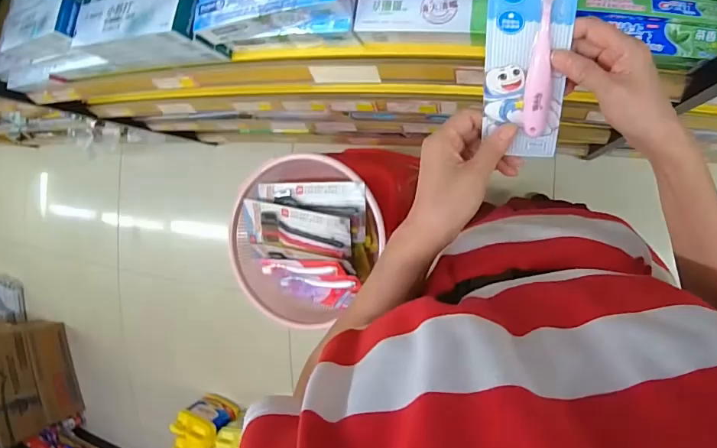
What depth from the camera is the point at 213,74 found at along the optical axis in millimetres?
642

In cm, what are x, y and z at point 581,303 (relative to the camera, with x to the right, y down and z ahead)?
(14.0, 5.3, 27.4)

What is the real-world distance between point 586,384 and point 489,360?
0.053 meters

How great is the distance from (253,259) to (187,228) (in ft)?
3.130

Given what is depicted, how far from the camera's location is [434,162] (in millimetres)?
374

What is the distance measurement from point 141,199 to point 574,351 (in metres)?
1.839

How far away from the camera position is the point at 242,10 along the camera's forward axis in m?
0.484

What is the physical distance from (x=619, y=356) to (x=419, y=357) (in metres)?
0.111

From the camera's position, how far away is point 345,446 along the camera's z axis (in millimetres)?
221

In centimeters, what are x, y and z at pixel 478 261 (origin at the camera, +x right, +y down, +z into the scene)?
(10.4, 3.3, 40.0)

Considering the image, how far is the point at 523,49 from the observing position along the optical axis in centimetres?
32.0

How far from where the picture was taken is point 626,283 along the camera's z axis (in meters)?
0.277

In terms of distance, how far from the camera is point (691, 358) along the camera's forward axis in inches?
7.84

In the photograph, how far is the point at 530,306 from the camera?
284 mm

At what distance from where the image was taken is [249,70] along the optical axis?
0.627 meters

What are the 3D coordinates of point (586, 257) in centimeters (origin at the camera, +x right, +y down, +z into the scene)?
(19.5, 3.2, 37.4)
